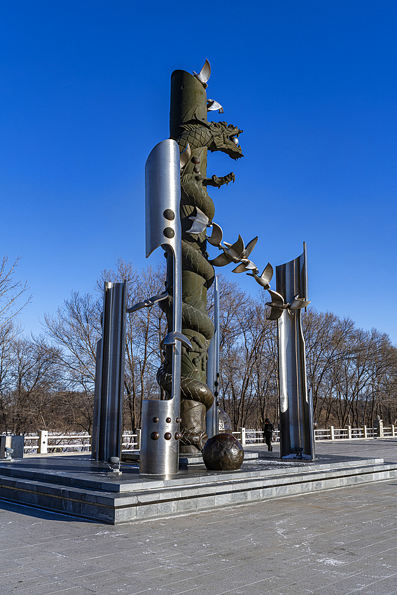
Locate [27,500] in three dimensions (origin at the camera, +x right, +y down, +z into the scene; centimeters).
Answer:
(-269, 319, 761)

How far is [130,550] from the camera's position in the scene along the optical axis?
191 inches

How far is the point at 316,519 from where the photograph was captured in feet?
21.4

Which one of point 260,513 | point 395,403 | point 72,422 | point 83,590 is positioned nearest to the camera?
point 83,590

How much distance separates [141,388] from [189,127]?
1830cm

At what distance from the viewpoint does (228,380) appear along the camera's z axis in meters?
33.8

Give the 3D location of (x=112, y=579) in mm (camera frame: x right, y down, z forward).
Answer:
(-703, 2312, 3963)

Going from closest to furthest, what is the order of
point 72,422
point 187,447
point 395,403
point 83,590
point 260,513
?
1. point 83,590
2. point 260,513
3. point 187,447
4. point 72,422
5. point 395,403

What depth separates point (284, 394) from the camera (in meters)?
11.6

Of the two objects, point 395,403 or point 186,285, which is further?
point 395,403

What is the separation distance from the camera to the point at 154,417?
27.1 ft

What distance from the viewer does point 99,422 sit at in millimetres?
10648

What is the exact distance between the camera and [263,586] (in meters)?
3.82

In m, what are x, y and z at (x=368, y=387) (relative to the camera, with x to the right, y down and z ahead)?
(15.92, 8.38, 45.19)

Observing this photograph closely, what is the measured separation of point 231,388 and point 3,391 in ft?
51.4

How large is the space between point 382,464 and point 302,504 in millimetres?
5216

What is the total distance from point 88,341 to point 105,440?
1765 cm

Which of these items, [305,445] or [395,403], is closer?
[305,445]

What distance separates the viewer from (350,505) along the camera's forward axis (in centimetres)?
779

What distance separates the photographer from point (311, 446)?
1131 cm

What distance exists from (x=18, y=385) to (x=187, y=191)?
2216cm

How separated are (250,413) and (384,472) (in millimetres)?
27436

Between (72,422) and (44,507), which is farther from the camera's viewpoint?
(72,422)
